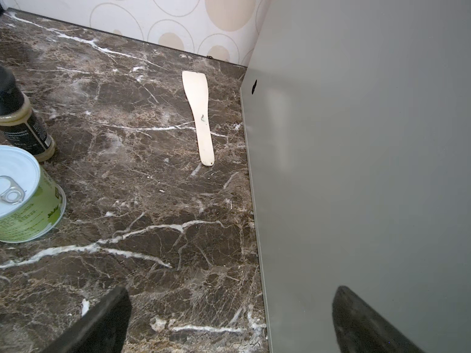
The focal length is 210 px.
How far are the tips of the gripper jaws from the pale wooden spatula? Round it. Approximately 33 centimeters.
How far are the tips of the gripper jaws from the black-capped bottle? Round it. Approximately 26 centimeters.
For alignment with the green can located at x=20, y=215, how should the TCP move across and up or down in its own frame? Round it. Left 19 centimeters and down 2 centimeters.
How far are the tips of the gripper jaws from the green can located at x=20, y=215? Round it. Approximately 22 centimeters.
